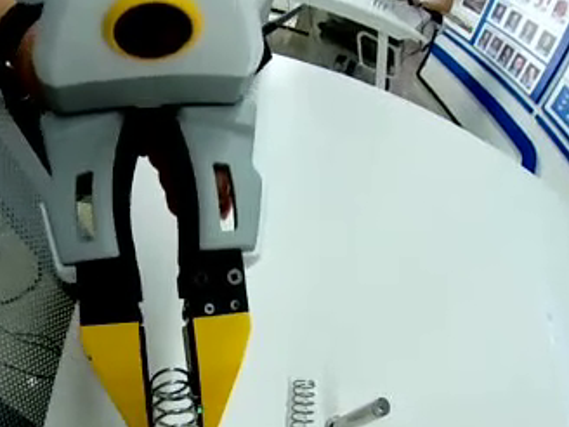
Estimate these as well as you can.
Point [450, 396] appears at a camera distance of 275 mm.
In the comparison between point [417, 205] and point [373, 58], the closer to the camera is point [417, 205].
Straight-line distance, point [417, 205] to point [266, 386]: 316 mm.
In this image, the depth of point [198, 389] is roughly 107 mm.
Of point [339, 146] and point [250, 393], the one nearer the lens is point [250, 393].
